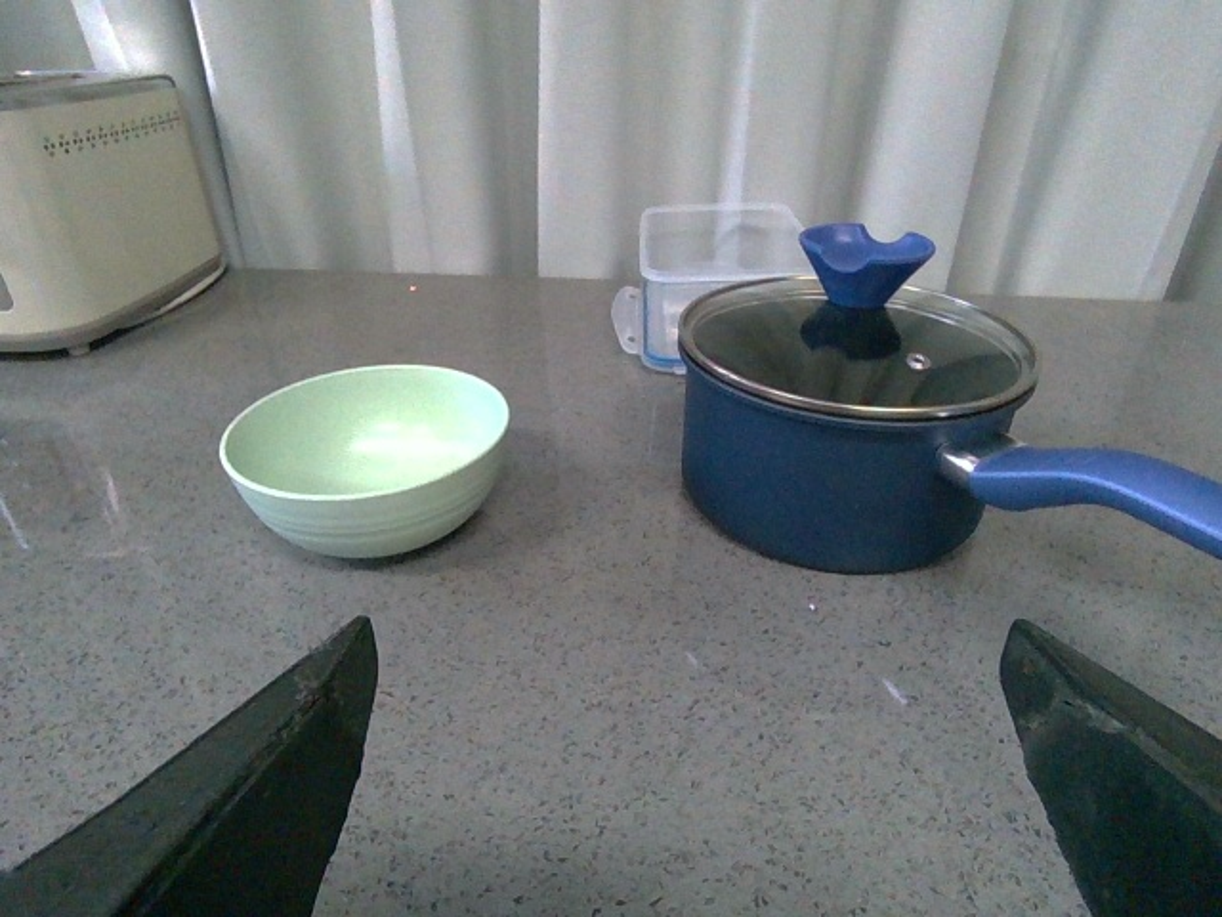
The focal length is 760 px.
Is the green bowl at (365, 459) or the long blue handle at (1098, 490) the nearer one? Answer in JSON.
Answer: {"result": "long blue handle"}
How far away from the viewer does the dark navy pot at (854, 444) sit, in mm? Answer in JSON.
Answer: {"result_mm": 311}
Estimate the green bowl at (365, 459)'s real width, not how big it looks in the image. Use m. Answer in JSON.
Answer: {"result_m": 0.123}
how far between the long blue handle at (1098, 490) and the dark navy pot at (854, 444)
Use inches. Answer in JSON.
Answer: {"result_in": 3.4}
